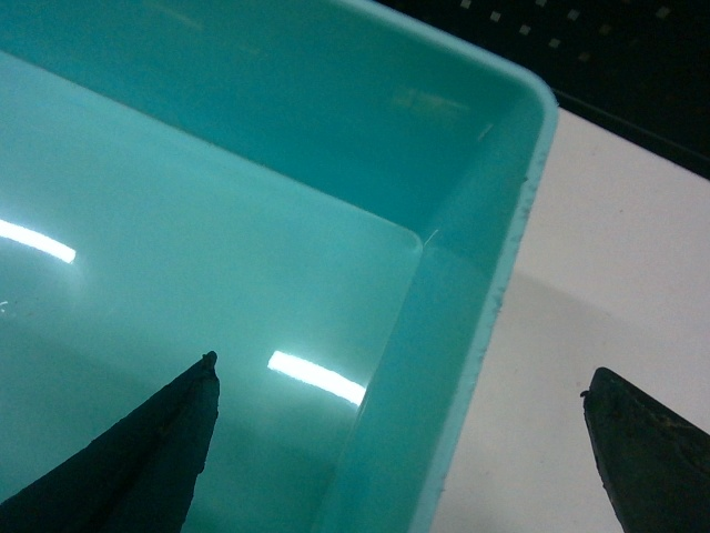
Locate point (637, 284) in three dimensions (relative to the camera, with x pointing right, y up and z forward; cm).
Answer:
(13.5, -0.4, 21.8)

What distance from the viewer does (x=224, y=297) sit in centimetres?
18.7

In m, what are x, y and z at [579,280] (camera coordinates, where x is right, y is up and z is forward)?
(0.105, -0.002, 0.215)

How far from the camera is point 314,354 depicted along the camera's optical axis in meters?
0.184

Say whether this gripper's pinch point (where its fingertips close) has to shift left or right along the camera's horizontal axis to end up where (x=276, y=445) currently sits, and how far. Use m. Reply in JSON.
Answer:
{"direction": "left", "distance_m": 0.042}

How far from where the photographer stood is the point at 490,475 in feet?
0.596

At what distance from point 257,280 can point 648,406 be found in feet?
0.480

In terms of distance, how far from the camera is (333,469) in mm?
172

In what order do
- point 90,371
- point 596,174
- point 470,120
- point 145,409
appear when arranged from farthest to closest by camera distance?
point 596,174, point 90,371, point 470,120, point 145,409

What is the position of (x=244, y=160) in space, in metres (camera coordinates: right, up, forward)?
(-0.054, 0.054, 0.207)

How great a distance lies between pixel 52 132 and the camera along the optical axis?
0.664 feet

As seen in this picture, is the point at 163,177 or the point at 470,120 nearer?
the point at 470,120

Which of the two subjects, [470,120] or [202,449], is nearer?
[202,449]

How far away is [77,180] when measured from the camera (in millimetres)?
196

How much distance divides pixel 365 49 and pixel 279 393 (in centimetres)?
12.7

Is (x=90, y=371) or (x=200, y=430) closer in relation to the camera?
(x=200, y=430)

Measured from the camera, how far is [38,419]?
16.8cm

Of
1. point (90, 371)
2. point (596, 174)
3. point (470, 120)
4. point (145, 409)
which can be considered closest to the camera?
point (145, 409)

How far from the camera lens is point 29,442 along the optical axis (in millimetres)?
165

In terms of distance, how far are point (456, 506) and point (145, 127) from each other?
214 millimetres

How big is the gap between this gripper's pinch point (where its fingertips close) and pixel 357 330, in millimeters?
88

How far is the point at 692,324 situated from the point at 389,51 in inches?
7.83

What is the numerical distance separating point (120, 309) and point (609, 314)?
21.7cm

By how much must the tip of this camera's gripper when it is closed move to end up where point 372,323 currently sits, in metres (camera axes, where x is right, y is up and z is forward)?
(-0.005, 0.003, 0.089)

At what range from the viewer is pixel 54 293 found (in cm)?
18.1

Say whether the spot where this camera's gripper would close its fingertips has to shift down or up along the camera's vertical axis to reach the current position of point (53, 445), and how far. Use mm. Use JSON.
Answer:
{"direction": "down", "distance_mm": 40}

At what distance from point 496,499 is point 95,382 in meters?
0.164
